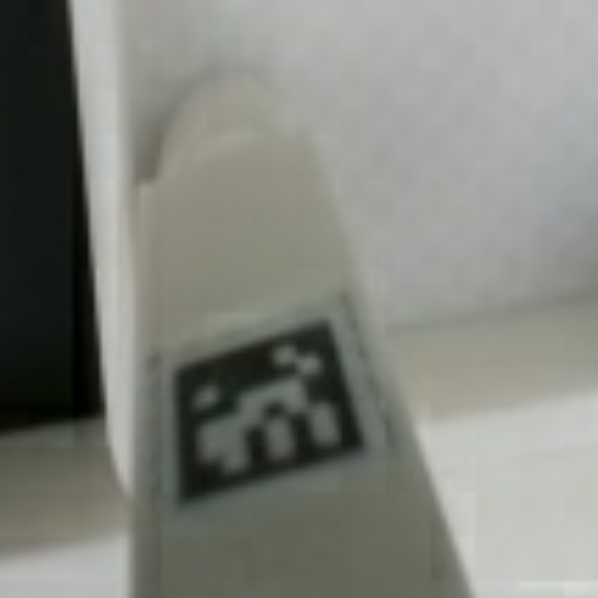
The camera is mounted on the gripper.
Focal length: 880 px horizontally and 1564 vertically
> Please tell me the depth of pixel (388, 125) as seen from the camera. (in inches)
7.1 in or so.
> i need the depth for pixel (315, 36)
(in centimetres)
The camera is 17.5 cm from pixel (315, 36).
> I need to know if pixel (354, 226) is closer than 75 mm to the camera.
no
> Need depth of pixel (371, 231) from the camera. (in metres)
Roughly 0.185 m from the viewpoint.
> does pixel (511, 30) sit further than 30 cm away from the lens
no
